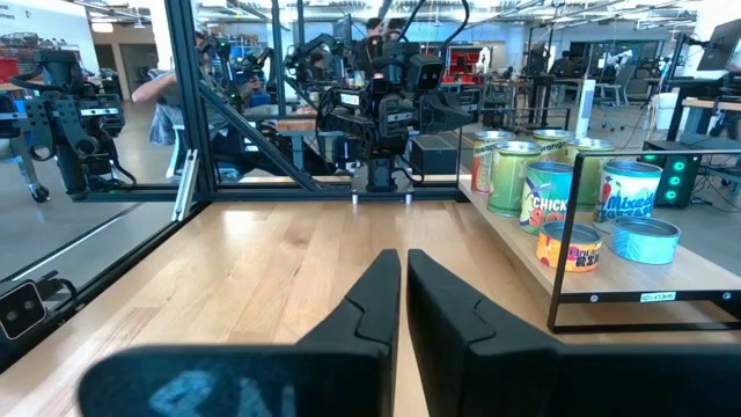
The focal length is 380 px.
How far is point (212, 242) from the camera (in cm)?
58.6
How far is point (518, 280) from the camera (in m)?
0.46
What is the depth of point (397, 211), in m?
0.71
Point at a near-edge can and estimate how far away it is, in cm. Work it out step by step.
Location: (515, 154)
Edge pixels: (508, 216), (518, 141)
Size in the image = √((518 − 508)² + (216 − 141)²) = 76 px
Physical size ≈ 11.0 cm
Distance = focal length × physical size ÷ size in the image = 380 × 11.0 ÷ 76 = 55.0 cm
